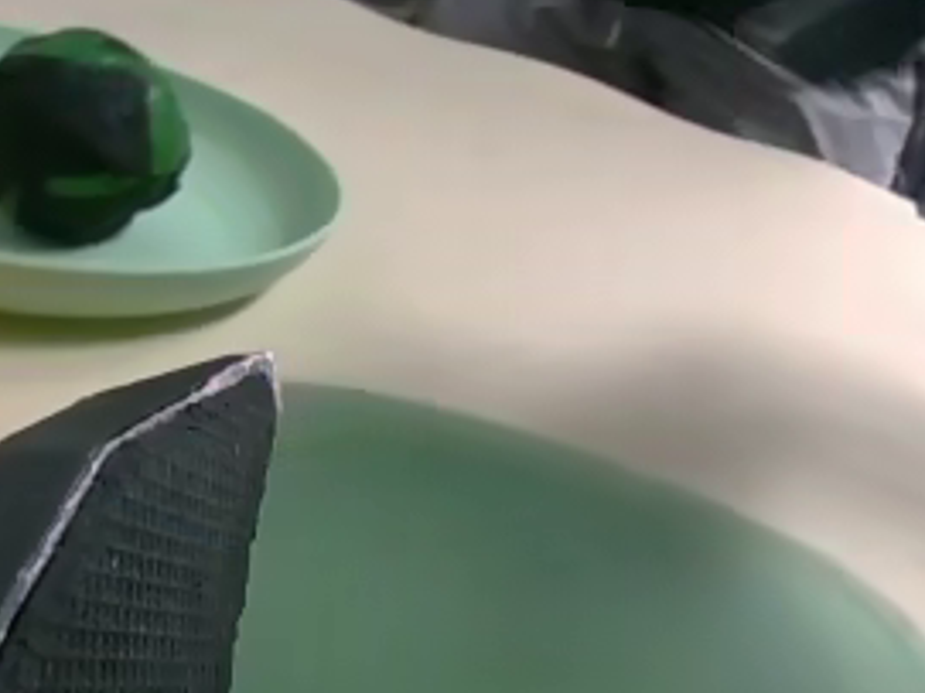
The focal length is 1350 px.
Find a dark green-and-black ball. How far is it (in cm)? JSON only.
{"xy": [73, 124], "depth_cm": 36.9}
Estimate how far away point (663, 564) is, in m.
0.334
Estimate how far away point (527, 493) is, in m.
0.345
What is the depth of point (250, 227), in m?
0.437
